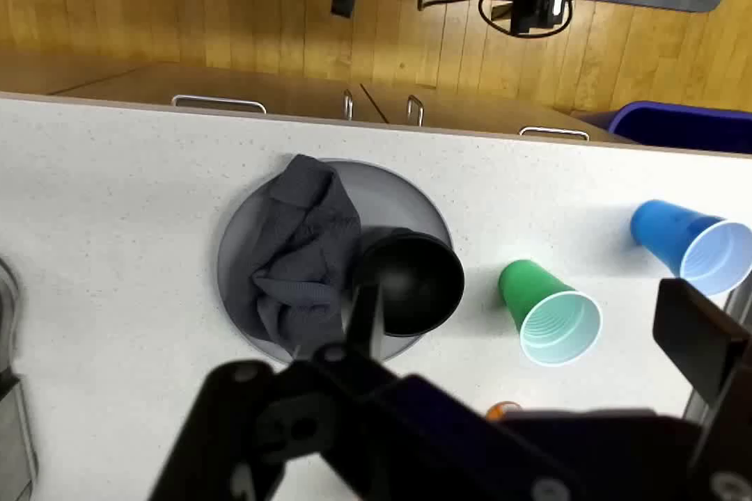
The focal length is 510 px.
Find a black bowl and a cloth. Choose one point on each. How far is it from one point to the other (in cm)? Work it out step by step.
Black bowl: pixel (408, 263), depth ~ 56.7 cm
Cloth: pixel (290, 261), depth ~ 52.0 cm
Gap across the image ~ 11.9 cm
Depth gap = 56.7 - 52.0 = 4.7 cm
Total distance = sqrt(gap across the image**2 + depth gap**2) = sqrt(11.9**2 + 4.7**2) = 12.8 cm
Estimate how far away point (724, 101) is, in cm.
157.2
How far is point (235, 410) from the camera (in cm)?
9.4
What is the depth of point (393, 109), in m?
0.933
